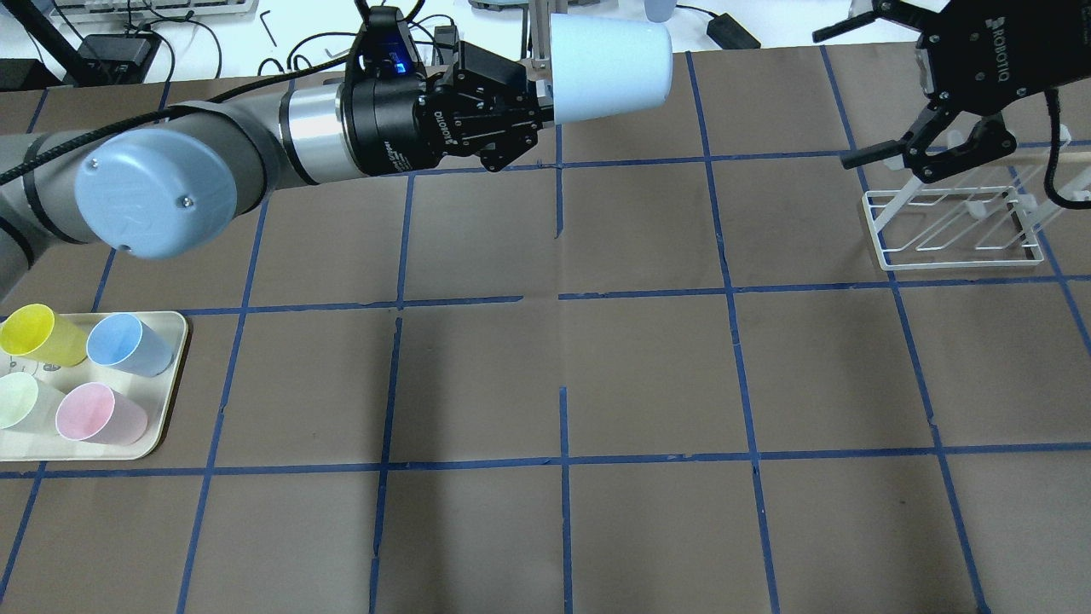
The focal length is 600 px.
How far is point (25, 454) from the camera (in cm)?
82.5
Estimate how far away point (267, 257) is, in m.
0.944
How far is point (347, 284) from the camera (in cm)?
91.3
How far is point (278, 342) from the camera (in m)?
0.874
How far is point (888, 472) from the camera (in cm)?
76.0
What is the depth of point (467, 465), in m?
0.791
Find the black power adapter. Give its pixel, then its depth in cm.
(727, 33), 115.5 cm
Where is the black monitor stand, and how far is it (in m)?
(15, 74), 1.181 m
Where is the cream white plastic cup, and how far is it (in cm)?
(29, 403), 78.2 cm
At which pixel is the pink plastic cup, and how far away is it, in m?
(86, 411), 0.805 m
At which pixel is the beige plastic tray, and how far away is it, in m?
(70, 381), 0.866 m
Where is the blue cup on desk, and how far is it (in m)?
(655, 10), 1.187 m
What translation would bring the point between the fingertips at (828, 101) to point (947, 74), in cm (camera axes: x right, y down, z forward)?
6.1, -0.5, -3.7
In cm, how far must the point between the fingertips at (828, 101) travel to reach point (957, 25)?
8.4
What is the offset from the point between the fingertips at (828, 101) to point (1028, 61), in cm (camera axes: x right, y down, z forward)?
9.8, -0.5, -5.8
